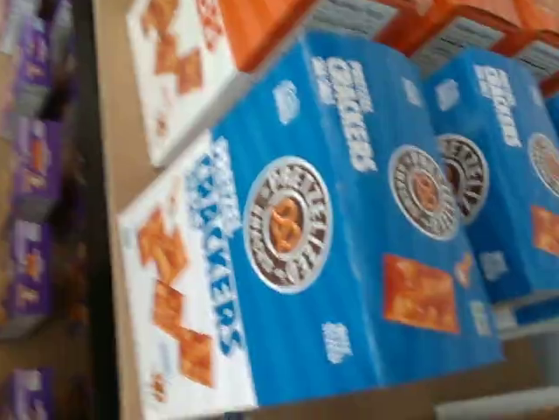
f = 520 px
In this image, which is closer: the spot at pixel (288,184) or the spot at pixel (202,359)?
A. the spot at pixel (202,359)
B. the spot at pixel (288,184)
B.
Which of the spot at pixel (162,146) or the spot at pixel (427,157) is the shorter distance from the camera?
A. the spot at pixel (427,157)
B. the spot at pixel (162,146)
A.
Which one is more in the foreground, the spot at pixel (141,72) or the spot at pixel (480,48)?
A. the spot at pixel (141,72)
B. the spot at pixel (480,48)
B.
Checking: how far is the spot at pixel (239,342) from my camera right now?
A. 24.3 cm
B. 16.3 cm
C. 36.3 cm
A.
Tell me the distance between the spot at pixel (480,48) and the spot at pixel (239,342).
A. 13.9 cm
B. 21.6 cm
B.
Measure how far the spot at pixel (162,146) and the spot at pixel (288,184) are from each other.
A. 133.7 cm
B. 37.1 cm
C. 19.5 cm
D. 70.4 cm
C.
